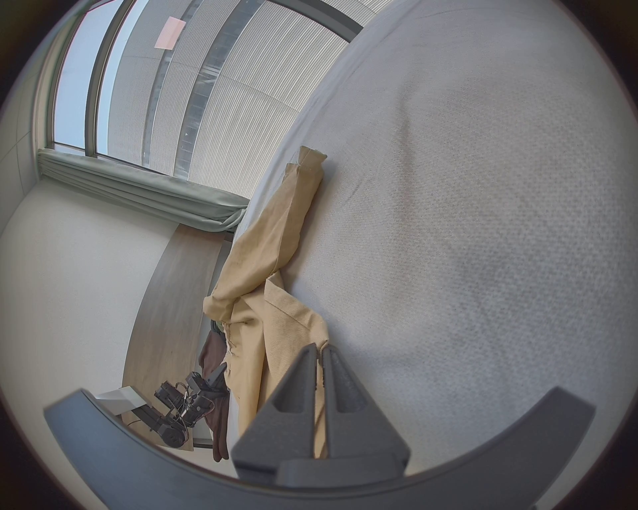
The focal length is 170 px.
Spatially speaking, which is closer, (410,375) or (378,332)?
(410,375)

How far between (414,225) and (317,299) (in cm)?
8.4

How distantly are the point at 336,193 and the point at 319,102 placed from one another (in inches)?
16.84

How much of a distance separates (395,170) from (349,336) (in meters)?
0.103

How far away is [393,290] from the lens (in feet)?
0.256

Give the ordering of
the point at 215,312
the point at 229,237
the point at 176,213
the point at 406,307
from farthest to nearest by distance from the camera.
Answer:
the point at 229,237 > the point at 176,213 > the point at 215,312 > the point at 406,307

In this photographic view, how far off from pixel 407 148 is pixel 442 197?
0.152 ft

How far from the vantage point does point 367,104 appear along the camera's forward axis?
0.481 ft

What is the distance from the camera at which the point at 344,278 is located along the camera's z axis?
0.361 feet

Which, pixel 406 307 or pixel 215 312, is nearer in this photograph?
pixel 406 307

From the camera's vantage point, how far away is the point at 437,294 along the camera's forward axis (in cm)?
6.0

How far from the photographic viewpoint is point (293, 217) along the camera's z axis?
165 mm

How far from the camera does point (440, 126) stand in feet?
0.230

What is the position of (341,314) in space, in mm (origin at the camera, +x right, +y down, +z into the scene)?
(13, 37, 102)

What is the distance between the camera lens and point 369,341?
3.16 inches

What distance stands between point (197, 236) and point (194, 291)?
17.86 inches

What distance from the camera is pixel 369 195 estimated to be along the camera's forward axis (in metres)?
0.110

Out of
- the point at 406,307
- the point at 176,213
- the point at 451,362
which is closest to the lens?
the point at 451,362

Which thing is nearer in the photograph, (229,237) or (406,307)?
(406,307)

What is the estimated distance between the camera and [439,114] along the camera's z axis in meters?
0.071

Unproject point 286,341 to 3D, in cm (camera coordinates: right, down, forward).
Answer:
(-2.3, 6.1, 11.3)

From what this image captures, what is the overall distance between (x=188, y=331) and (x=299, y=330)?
3.458 feet

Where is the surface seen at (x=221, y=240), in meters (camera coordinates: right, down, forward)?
(-0.776, -0.113, 1.246)
